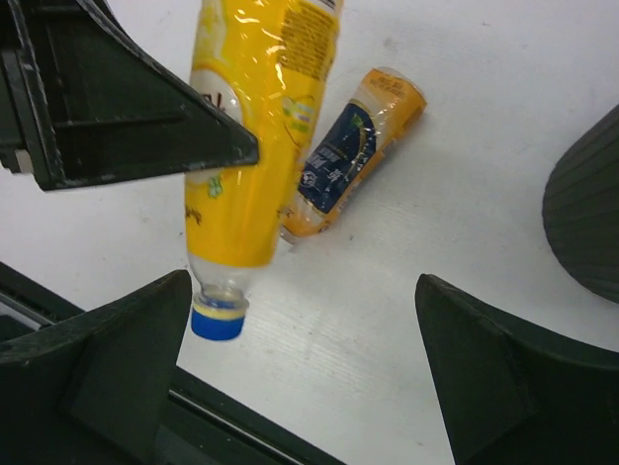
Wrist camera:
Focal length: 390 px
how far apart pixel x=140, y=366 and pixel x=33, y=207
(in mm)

532 mm

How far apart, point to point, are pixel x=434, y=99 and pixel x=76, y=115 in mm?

365 mm

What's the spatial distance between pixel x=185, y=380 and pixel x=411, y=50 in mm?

457 mm

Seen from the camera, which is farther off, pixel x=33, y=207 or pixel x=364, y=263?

Pixel x=33, y=207

